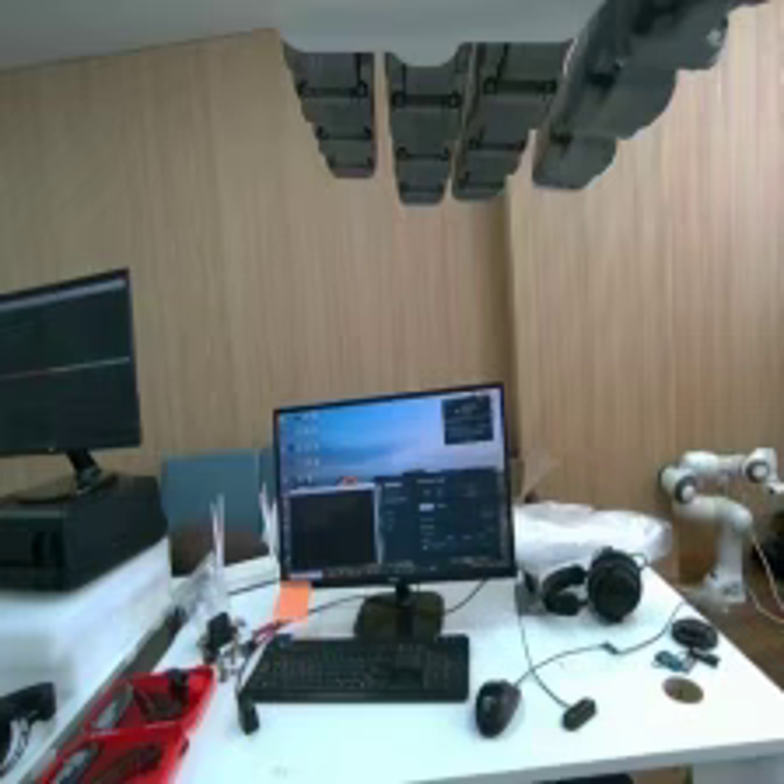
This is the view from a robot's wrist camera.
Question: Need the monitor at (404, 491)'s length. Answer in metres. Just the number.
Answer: 0.534

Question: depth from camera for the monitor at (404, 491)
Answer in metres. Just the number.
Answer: 1.089

